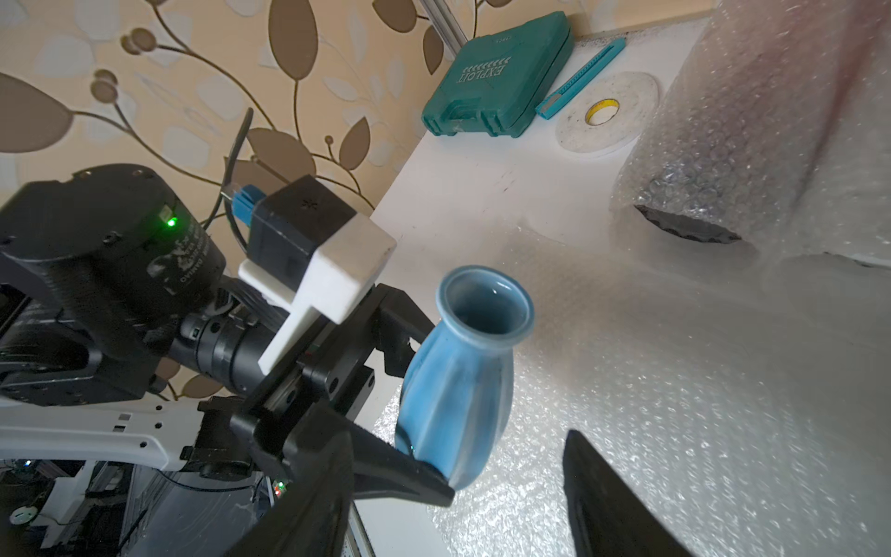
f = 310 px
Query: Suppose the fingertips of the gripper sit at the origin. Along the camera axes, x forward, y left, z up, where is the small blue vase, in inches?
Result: (1.1, -0.1, 0.5)
